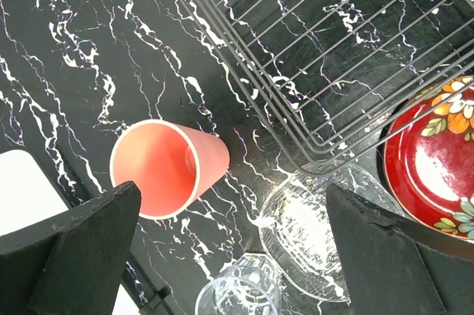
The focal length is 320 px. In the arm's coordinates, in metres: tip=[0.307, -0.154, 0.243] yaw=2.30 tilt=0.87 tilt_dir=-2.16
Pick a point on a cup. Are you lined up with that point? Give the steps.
Cup: pixel (167, 167)
Spot straight below the gripper: (291, 157)
Offset right in the image ≈ -0.136 m
Offset up in the image ≈ -0.013 m
Image right, in the arm's axes = (cos(yaw), sin(yaw)) = (cos(2.30), sin(2.30)) = (-0.666, 0.746)
Image up, in the arm's axes = (-sin(yaw), cos(yaw)) = (-0.746, -0.666)
Move = offset right · image right + offset up · image up = -0.136 · (-0.666, 0.746) + (-0.013) · (-0.746, -0.666) = (0.100, -0.093) m
New position = tip + move = (0.307, -0.154) + (0.100, -0.093) = (0.407, -0.247) m
Length of the move = √(0.100² + (-0.093)²) = 0.137 m
Lined up (within 0.02 m)? 0.137 ≥ 0.02, so no
